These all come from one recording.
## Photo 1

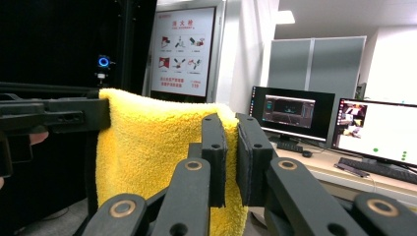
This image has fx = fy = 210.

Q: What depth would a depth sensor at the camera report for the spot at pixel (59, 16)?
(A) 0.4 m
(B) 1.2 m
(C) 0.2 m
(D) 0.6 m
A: B
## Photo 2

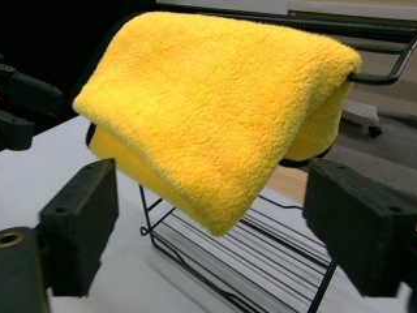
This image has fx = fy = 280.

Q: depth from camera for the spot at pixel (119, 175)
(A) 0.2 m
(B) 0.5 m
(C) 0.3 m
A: B
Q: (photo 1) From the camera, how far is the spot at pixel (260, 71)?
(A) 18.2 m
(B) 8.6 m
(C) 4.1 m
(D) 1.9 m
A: D
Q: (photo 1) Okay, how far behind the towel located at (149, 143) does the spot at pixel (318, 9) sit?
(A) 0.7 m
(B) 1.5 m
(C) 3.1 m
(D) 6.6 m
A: C
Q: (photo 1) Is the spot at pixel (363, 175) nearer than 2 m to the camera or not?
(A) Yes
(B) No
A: A
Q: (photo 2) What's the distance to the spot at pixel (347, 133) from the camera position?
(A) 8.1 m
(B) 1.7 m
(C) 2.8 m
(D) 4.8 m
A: B
